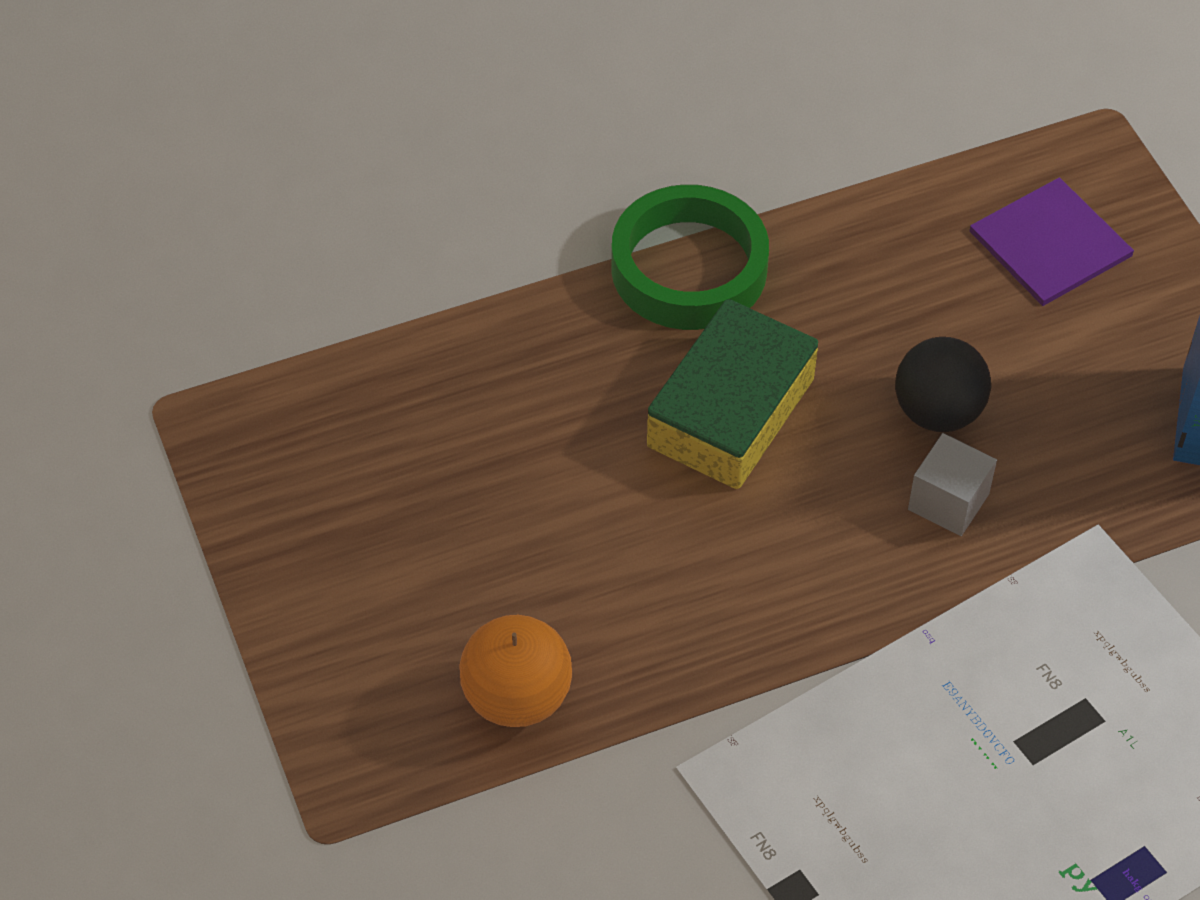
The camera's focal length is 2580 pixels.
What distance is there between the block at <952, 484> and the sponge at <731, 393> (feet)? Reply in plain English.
The distance separating the block at <952, 484> and the sponge at <731, 393> is roughly 0.5 feet.
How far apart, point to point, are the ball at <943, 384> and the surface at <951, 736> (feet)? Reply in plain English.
Measured in 3D, the distance from the ball at <943, 384> to the surface at <951, 736> is 0.7 feet.
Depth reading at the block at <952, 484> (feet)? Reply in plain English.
Judging by eye, the block at <952, 484> is 4.9 feet from the camera.
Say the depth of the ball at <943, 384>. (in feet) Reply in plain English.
Measured from the camera, the ball at <943, 384> is 4.9 feet away.
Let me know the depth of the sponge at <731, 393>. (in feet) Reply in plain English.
The depth of the sponge at <731, 393> is 5.0 feet.
